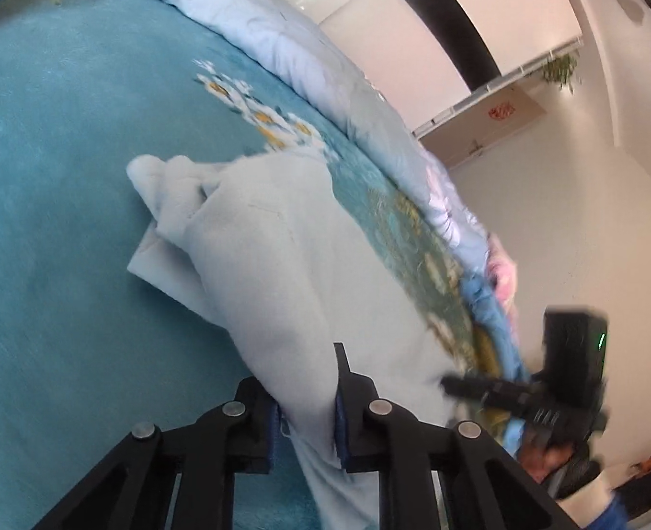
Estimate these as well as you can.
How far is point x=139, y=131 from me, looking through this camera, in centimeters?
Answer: 15.6 centimeters
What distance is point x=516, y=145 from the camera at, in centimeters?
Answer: 251.0 centimeters
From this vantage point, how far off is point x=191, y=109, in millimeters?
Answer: 213 millimeters
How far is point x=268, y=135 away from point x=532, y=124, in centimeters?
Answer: 346.7 centimeters
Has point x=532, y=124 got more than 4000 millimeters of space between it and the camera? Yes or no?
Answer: no
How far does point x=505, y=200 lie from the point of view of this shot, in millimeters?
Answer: 2404 millimeters
